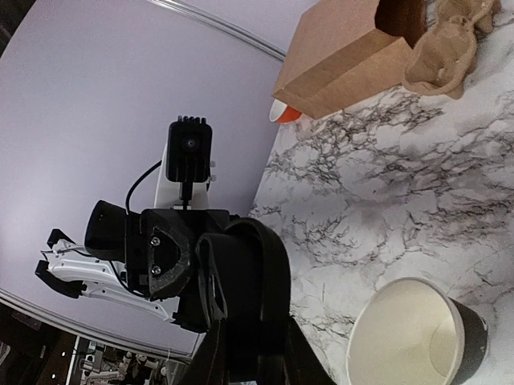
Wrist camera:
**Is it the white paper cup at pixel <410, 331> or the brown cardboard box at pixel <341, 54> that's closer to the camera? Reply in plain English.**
The nearer one is the white paper cup.

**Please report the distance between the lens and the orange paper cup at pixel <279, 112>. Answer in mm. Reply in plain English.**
That's 707 millimetres.

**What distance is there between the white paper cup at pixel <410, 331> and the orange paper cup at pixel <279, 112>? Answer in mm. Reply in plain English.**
Looks like 621 millimetres.

